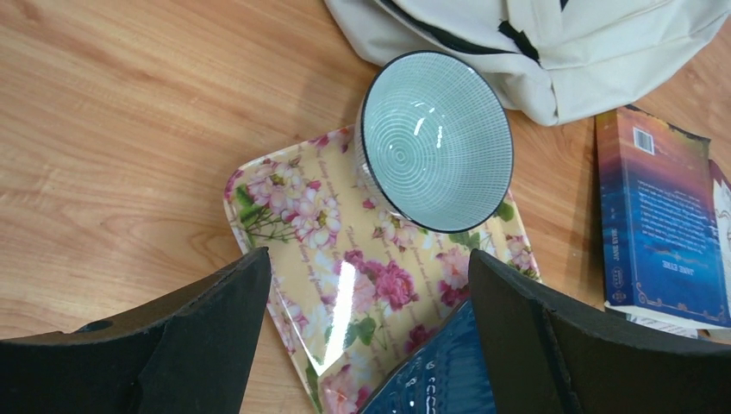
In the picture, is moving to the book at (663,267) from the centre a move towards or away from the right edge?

towards

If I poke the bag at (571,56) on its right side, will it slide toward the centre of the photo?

yes

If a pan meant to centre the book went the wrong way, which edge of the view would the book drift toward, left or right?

right

